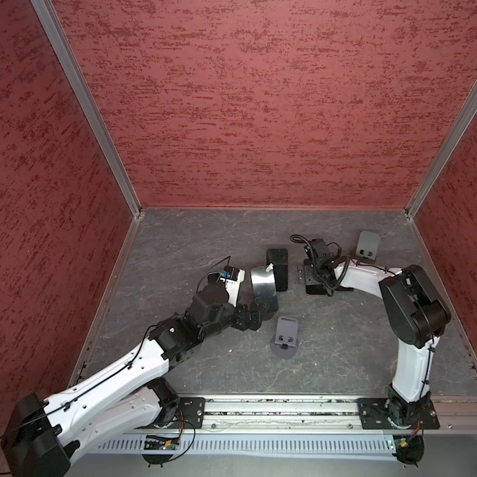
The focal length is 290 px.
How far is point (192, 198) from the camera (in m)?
1.224
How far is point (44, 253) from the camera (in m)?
0.743
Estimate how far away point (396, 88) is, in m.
0.874
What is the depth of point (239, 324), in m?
0.677
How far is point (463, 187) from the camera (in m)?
0.965
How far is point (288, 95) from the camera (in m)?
0.881
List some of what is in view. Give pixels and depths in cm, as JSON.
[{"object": "white slotted cable duct", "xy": [128, 446], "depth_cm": 71.6}, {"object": "black phone on rear stand", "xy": [279, 258], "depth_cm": 94.0}]
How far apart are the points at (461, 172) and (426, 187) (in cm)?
18.7
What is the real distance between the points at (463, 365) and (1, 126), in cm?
132.7
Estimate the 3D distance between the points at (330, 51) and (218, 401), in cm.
100.4
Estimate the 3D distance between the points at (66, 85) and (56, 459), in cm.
91.2
